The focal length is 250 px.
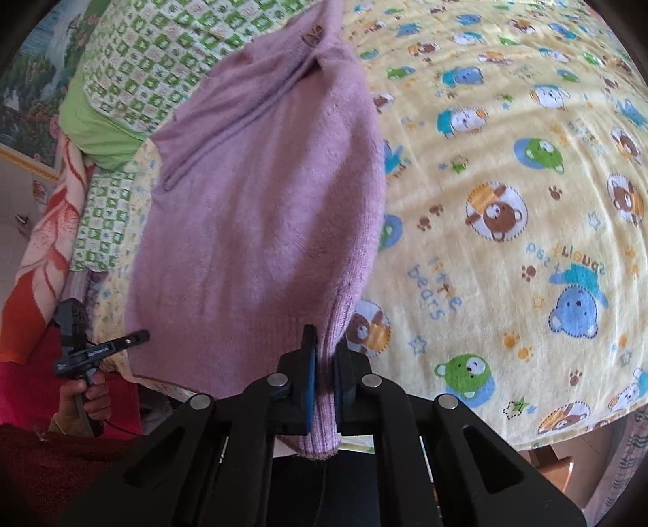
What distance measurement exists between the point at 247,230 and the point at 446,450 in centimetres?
19.8

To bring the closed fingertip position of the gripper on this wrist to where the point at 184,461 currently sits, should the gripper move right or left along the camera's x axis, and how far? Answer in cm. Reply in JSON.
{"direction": "left", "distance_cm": 3.6}

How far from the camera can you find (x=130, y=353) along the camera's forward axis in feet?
0.85

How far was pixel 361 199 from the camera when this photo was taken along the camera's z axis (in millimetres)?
130

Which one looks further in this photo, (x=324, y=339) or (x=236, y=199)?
(x=236, y=199)

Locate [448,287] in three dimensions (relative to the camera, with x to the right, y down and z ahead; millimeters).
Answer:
(56, 8, 101)

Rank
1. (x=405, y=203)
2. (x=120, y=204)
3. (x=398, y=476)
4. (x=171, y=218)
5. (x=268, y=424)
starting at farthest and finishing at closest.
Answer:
1. (x=120, y=204)
2. (x=171, y=218)
3. (x=405, y=203)
4. (x=268, y=424)
5. (x=398, y=476)

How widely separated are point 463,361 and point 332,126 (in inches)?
6.47

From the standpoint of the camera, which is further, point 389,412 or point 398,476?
point 389,412

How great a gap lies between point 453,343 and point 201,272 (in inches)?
9.10

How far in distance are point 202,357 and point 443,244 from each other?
0.21 m

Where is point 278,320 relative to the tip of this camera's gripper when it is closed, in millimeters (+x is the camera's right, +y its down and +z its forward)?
(-29, -3, 28)

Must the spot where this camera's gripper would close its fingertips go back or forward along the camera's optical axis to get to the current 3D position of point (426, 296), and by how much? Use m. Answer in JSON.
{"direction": "back", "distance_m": 0.023}

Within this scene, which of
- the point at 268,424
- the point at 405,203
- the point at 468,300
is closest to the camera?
the point at 268,424

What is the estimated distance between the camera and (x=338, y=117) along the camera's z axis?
0.516 feet

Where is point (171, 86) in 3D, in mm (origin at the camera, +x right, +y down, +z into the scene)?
(-386, -464, 422)

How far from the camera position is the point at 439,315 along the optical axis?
10.1 cm

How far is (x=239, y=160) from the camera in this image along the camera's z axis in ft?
0.86

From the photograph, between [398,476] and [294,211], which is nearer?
[398,476]

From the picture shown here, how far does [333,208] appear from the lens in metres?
0.15

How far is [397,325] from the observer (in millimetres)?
111

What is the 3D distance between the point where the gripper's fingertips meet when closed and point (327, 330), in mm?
24

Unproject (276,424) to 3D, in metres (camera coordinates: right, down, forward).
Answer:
(-0.014, 0.047, 0.065)

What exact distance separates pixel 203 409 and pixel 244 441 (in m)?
0.02

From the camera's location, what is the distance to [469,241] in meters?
0.10

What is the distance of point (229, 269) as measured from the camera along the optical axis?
0.20 meters

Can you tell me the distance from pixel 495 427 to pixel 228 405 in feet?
0.35
